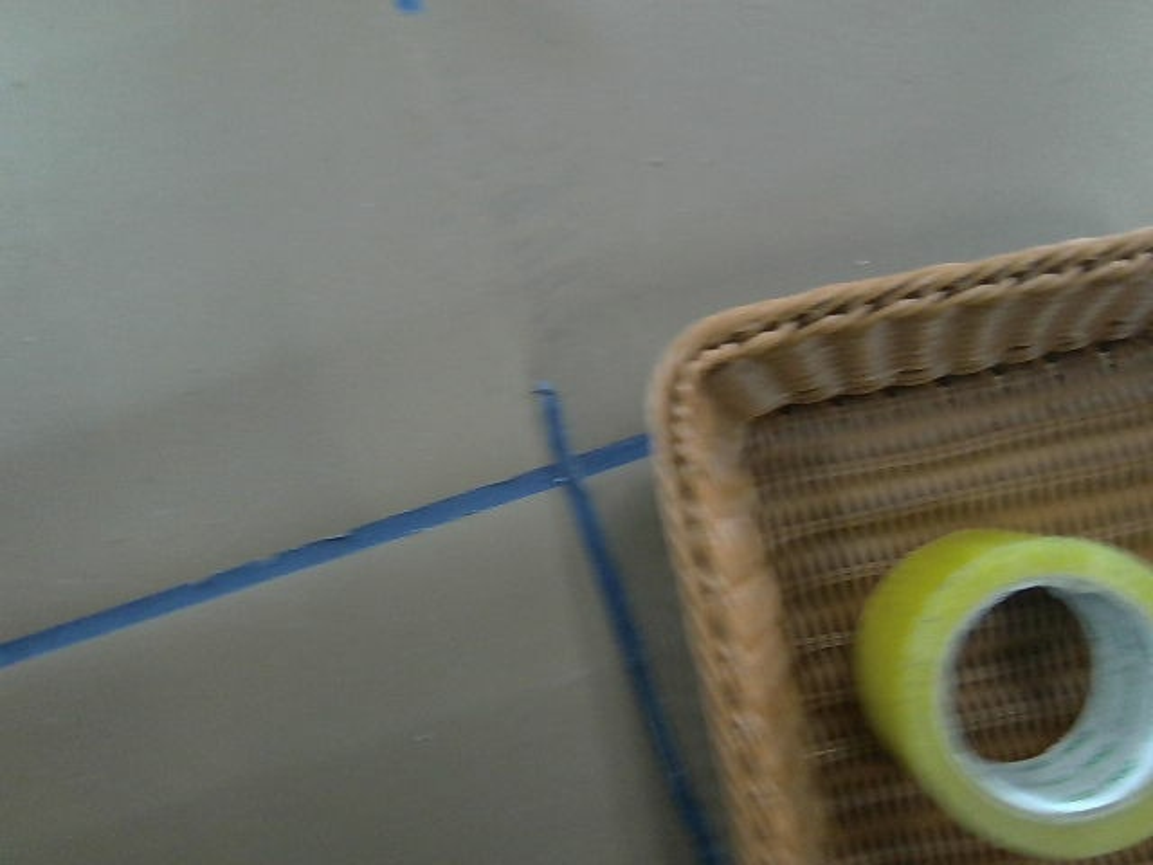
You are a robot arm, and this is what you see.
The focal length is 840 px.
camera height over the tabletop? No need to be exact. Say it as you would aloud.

thirty-five centimetres

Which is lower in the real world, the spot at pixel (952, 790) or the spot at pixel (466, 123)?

the spot at pixel (466, 123)

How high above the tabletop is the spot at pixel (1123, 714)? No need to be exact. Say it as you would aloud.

three centimetres

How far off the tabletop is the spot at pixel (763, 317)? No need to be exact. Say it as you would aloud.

six centimetres

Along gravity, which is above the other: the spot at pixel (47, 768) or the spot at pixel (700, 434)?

the spot at pixel (700, 434)

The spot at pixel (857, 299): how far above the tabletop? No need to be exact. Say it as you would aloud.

six centimetres

